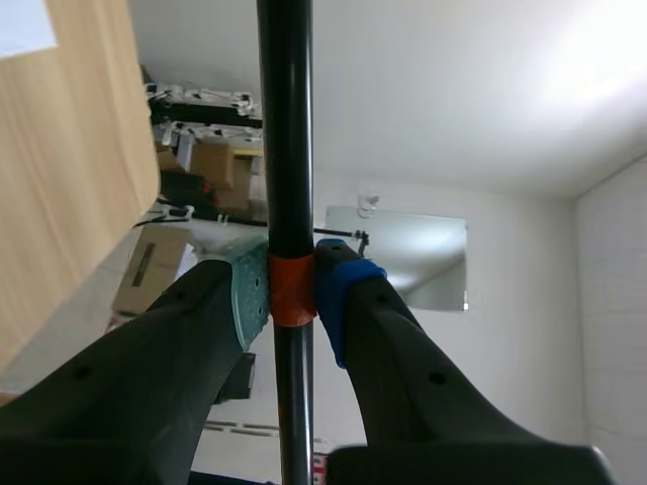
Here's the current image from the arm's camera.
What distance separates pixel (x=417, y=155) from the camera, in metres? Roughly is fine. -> 2.2 m
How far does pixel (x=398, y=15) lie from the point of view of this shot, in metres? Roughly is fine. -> 1.4 m
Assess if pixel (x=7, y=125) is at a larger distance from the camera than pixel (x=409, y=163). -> no
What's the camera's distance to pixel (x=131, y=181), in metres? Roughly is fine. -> 0.5 m
